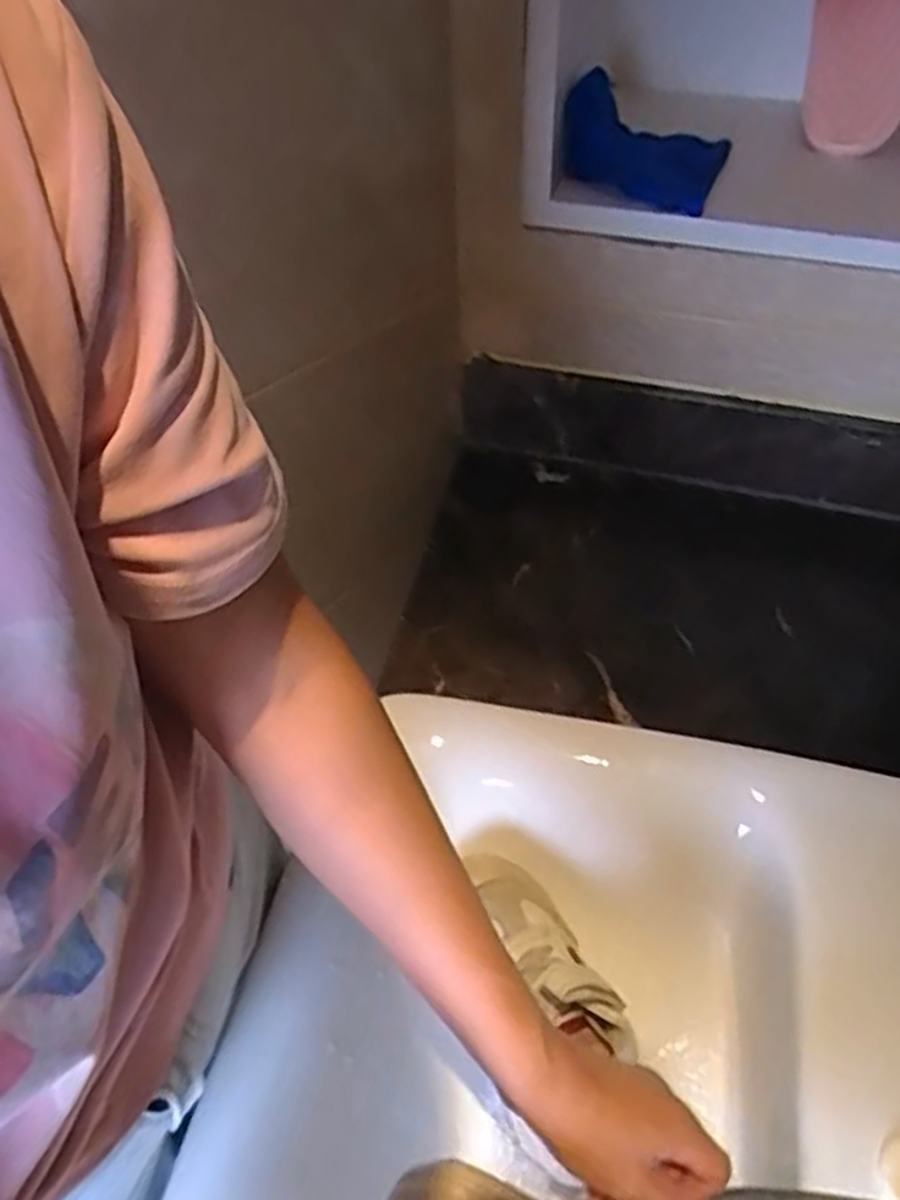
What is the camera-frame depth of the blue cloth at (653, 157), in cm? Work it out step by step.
Edge pixels: (562, 107), (716, 180)
Physical size parallel to the image plane ≈ 14.3 cm
Apparent size = √((716 − 562)² + (180 − 107)²) = 170 px
Focal length ≈ 830 px
Depth = focal length × physical size / apparent size = 830 × 14.3 / 170 = 69.8 cm
